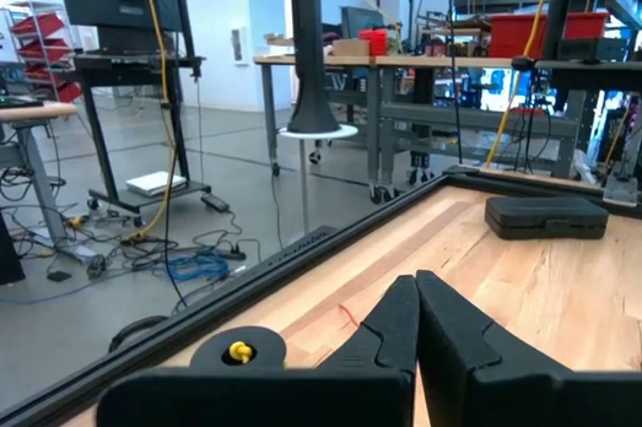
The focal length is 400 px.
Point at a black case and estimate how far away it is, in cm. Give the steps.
Location: (545, 215)
Edges: (485, 217), (607, 217)
Size in the image = 607 - 485 = 122 px
Actual size ~ 16.7 cm
Distance from the camera = focal length * actual size / size in the image = 400 * 16.7 / 122 = 54.8 cm
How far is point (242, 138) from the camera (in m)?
4.919
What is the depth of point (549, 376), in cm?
4.0
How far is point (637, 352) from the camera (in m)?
0.347
